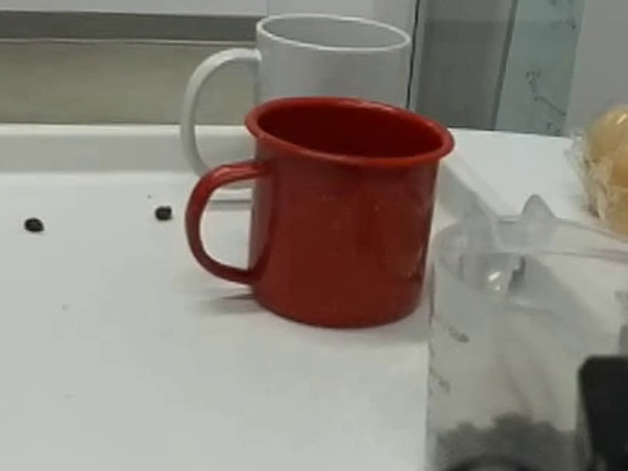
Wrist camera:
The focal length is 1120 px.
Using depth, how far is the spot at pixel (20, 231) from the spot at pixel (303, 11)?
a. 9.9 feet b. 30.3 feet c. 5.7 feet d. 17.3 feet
a.
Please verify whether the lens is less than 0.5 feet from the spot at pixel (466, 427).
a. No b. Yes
a.
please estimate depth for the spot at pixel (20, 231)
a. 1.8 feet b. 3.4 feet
a.
